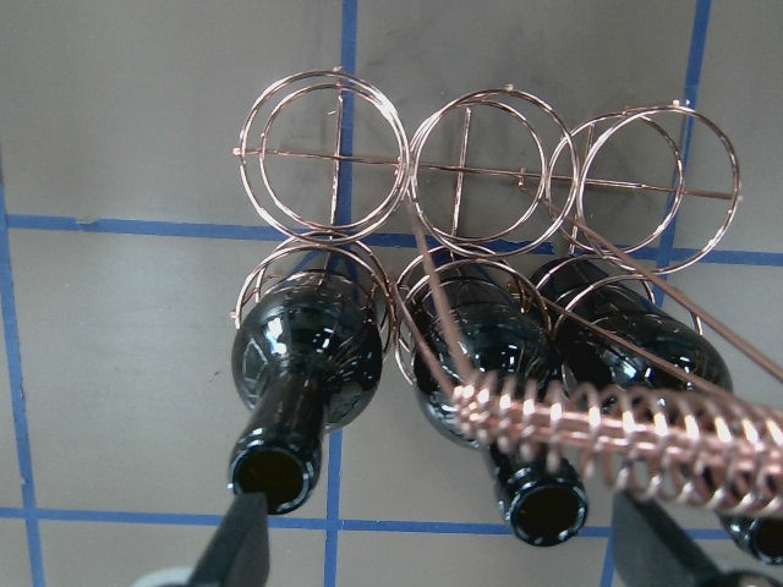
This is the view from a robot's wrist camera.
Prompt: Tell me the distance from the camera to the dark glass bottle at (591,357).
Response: 291 millimetres

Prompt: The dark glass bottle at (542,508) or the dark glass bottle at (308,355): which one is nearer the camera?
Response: The dark glass bottle at (542,508)

